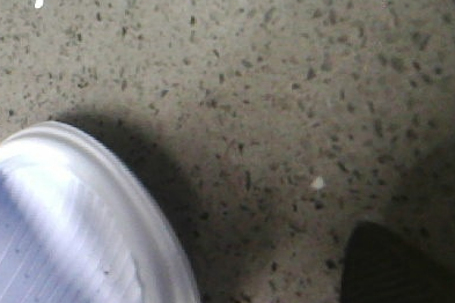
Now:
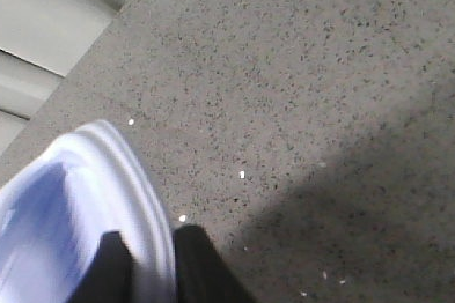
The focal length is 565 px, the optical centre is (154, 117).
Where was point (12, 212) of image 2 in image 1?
moved
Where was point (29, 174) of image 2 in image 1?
moved
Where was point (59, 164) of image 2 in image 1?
moved
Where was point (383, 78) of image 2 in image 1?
out of view
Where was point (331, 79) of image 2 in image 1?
out of view
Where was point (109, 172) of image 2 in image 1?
moved
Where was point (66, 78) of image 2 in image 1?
out of view
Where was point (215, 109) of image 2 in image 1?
out of view
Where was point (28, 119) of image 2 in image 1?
out of view
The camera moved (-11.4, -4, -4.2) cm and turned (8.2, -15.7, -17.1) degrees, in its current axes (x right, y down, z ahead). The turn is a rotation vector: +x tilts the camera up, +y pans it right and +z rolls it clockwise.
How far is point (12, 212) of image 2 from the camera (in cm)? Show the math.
Same point in image 1: it moved, so can't triangulate
Depth by eye: about 14.6 cm
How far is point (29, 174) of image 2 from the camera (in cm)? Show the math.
Same point in image 1: it moved, so can't triangulate
Depth by eye: about 15.2 cm
